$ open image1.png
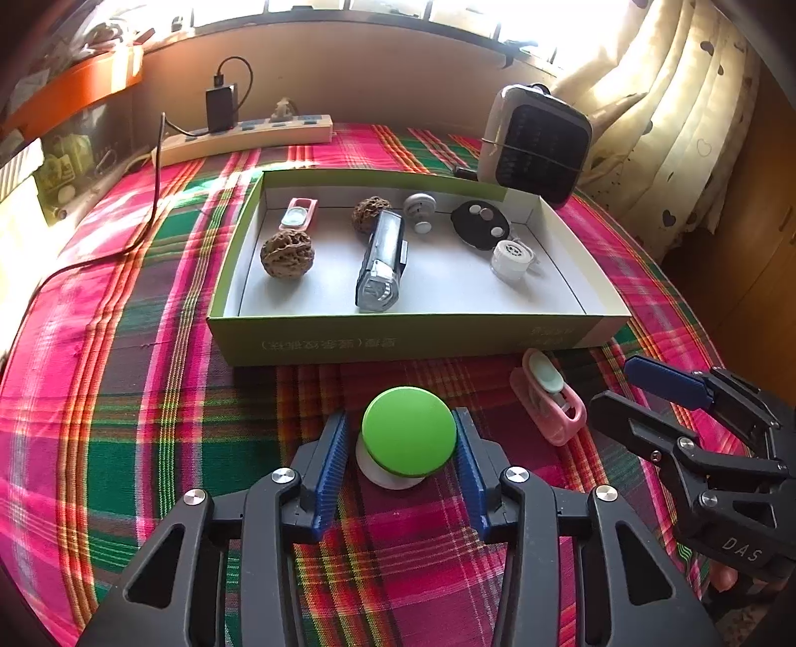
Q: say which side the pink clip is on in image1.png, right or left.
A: right
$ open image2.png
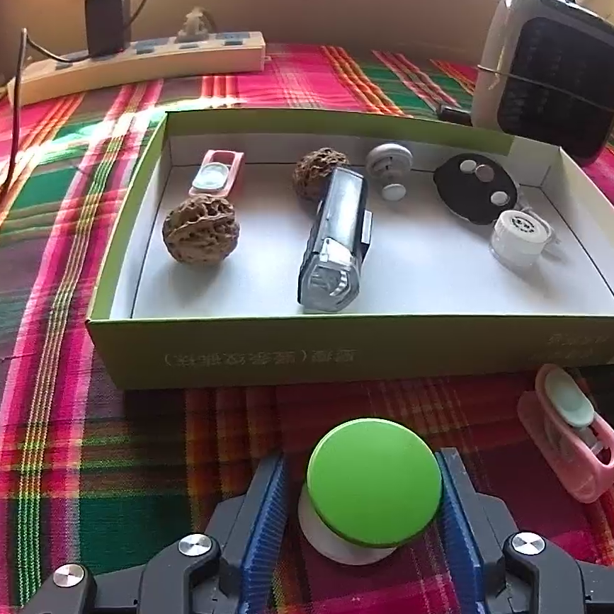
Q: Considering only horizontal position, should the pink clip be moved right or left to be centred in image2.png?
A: left
